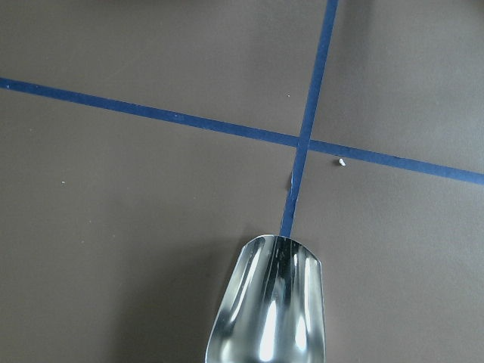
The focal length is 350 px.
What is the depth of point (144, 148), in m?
0.330
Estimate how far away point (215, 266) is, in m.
0.324
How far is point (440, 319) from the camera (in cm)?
31.9
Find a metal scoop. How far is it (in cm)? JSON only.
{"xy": [269, 321], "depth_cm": 29.3}
